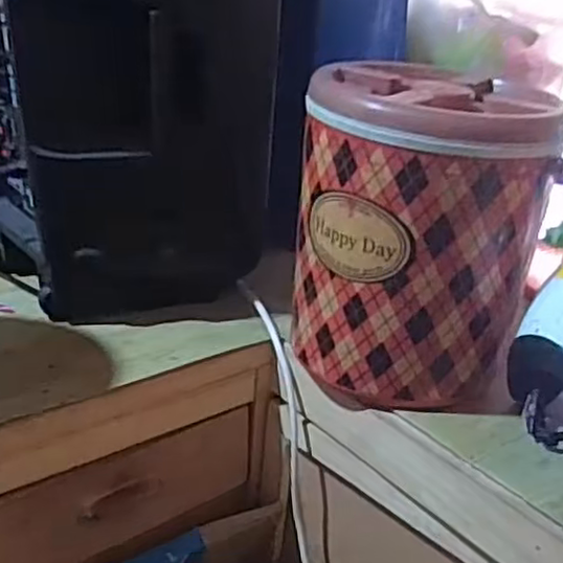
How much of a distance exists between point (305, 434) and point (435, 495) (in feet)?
0.72

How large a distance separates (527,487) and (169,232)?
1.875ft

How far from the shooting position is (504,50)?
96.3cm

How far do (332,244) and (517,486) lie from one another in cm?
32.0

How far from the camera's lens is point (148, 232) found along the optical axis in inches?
38.51

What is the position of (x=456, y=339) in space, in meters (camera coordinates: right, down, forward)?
(0.195, 0.067, 0.769)

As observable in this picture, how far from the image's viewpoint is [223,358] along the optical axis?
2.942 feet

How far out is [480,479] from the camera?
0.70 metres

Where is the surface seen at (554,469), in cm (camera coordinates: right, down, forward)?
(29.8, 20.3, 72.1)

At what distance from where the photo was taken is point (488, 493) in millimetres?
696

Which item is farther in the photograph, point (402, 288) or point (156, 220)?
point (156, 220)

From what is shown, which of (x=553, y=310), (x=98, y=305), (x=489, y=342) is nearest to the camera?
(x=553, y=310)

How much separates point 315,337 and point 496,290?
8.24 inches

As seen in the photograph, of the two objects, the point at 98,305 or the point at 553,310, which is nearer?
the point at 553,310

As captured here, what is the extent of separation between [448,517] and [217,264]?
48.1 cm

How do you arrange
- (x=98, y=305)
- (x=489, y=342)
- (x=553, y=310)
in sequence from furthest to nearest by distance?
(x=98, y=305), (x=489, y=342), (x=553, y=310)

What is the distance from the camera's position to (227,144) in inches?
37.94

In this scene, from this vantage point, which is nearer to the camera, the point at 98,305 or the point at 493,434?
the point at 493,434

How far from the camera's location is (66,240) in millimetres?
931

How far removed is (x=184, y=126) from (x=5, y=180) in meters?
0.26

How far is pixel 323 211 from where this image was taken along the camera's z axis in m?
0.77

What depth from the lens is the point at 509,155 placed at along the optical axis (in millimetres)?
703

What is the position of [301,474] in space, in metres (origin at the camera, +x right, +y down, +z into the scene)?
(0.030, 0.271, 0.947)
